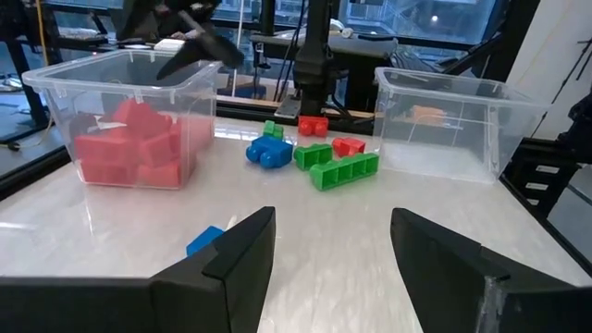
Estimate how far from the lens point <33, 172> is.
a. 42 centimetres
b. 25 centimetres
a.
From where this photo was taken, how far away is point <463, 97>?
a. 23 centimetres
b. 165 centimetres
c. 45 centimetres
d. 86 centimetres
c.
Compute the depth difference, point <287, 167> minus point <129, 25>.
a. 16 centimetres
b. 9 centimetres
a.
